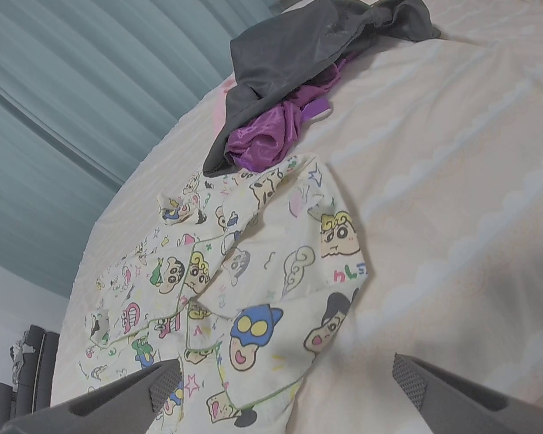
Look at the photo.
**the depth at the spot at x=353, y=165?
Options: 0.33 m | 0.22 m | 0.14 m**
0.22 m

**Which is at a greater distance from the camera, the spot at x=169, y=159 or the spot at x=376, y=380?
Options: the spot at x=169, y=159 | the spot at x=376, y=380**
the spot at x=169, y=159

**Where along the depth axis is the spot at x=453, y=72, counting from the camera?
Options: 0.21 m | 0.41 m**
0.21 m

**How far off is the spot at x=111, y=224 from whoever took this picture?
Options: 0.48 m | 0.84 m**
0.84 m

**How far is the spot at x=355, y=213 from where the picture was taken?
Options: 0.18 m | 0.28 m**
0.18 m

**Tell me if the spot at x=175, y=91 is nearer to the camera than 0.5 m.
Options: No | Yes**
No

